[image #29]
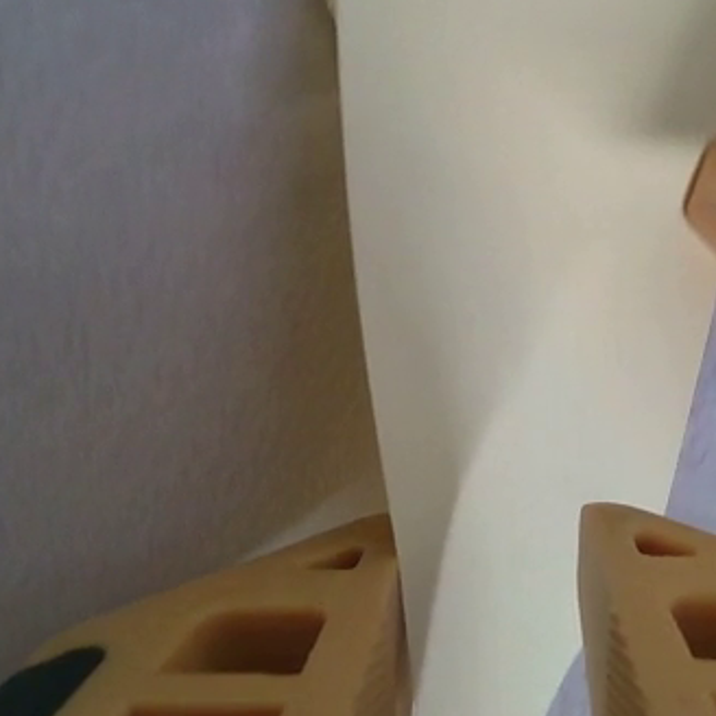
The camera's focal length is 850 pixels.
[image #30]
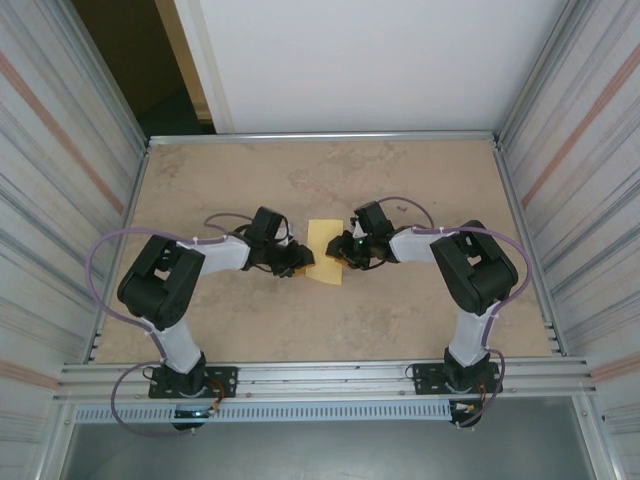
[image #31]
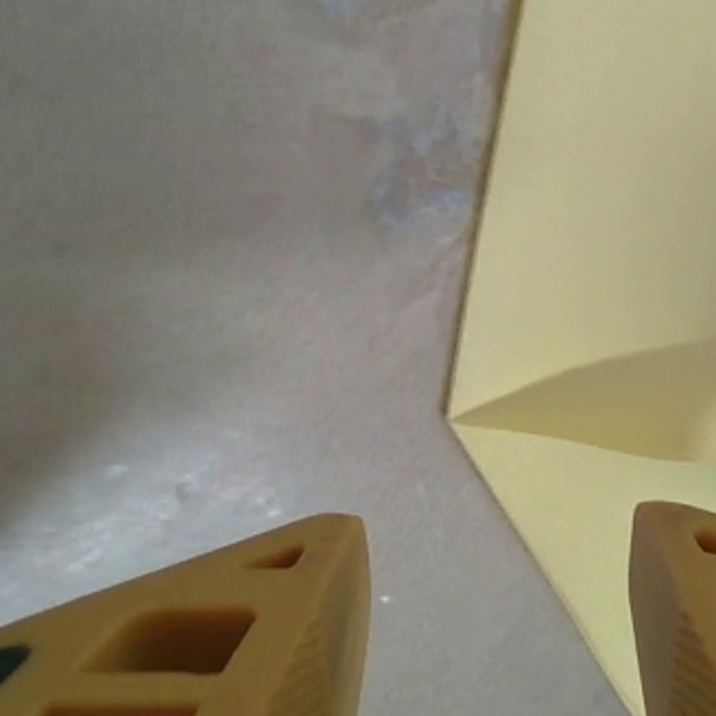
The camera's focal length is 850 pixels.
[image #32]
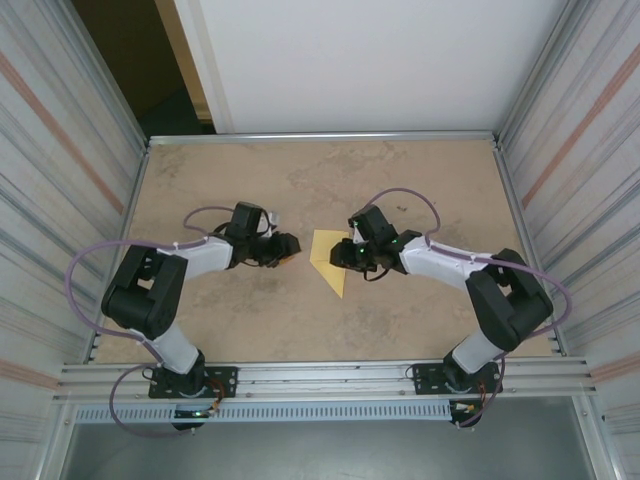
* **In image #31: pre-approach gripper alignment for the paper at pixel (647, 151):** 32 mm to the right, 11 mm up
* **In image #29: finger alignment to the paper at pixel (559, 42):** 8 mm to the right, 47 mm up
